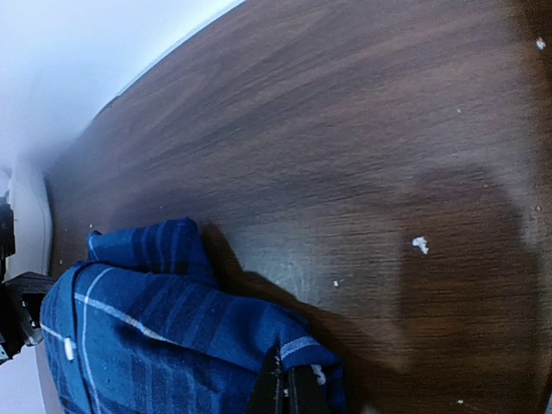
The camera's distance to the spot at pixel <335, 159> comes out to 106 mm.
The estimated depth of the spot at pixel <146, 296> from the camera is 105 mm.
As far as I can tell, the spot at pixel <412, 112> is 91 mm from the camera.
Looking through the camera, the spot at pixel <284, 152> is about 120 mm away.
